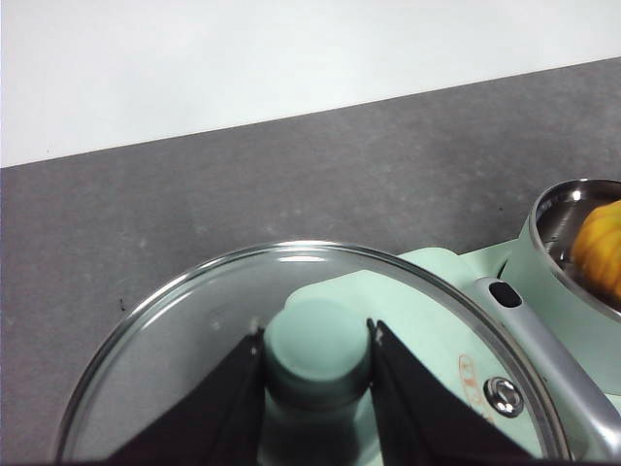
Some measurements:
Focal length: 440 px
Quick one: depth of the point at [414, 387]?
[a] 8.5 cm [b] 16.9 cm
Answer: [a]
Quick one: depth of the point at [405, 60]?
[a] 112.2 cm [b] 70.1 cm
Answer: [b]
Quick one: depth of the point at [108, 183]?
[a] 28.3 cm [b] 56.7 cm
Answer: [b]
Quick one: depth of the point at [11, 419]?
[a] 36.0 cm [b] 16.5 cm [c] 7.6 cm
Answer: [a]
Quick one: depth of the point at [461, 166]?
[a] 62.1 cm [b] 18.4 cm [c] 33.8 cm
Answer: [a]
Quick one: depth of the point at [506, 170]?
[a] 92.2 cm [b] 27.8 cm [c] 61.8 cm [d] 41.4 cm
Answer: [c]
